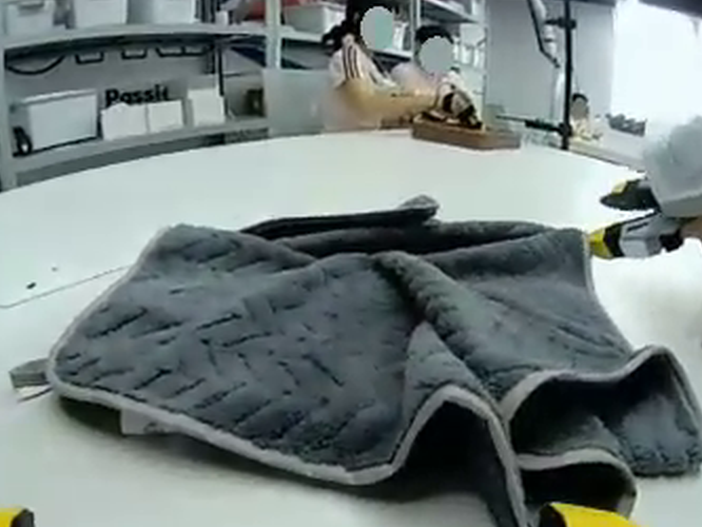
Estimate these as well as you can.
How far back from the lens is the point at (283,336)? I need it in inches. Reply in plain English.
Roughly 8.9 inches from the viewpoint.

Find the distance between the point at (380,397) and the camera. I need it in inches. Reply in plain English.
About 7.3 inches.

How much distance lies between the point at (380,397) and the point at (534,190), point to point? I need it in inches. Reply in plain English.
26.7 inches

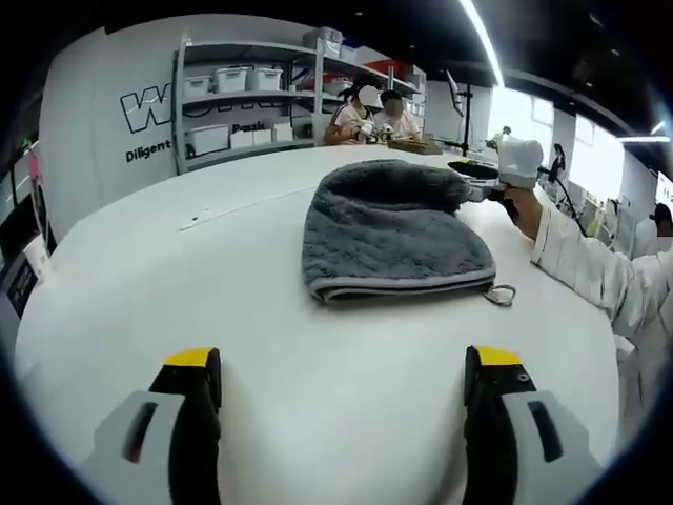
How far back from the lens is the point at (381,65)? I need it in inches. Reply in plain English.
Roughly 129.6 inches from the viewpoint.

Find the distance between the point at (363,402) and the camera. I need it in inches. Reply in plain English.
About 4.0 inches.

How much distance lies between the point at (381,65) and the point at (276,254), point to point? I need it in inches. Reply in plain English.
196.0 inches

